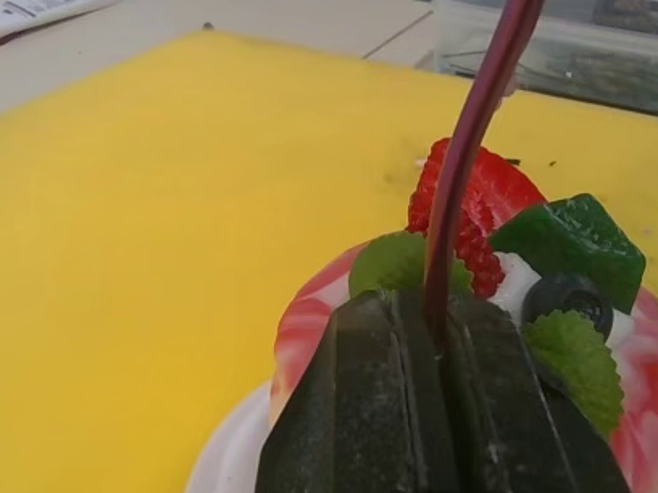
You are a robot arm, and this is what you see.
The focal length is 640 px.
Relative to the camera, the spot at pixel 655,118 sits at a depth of 14 in.
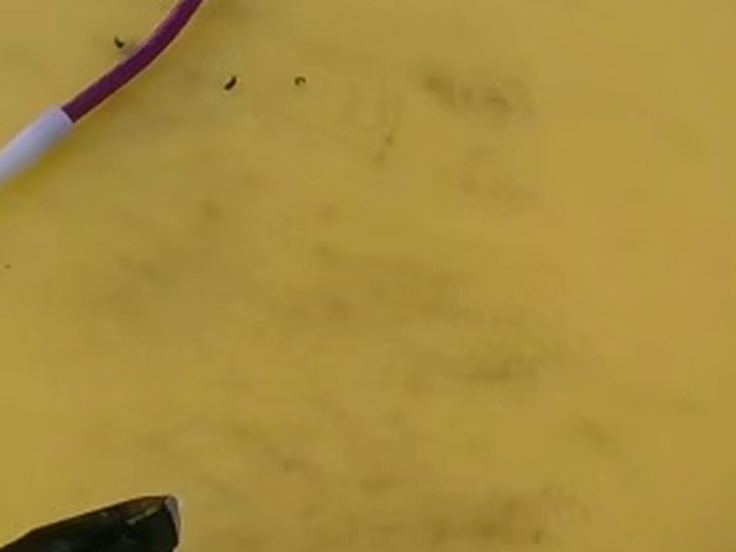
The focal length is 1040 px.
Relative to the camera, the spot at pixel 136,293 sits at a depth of 7 in.
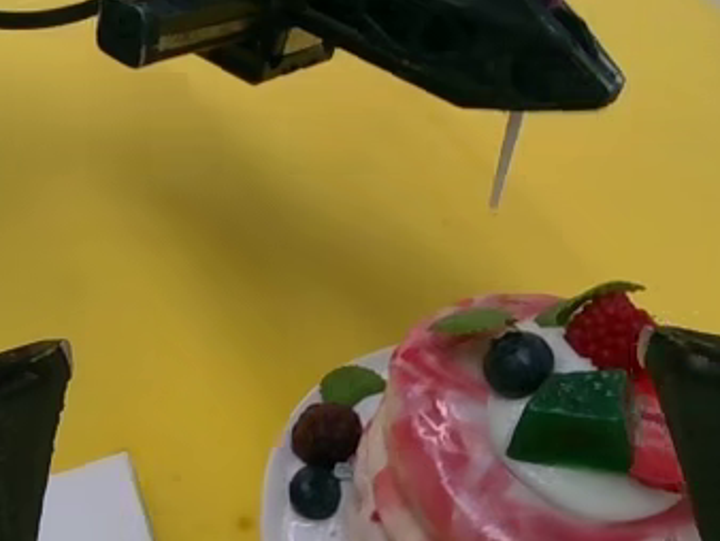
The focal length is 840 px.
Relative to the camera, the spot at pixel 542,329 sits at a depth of 8 in.
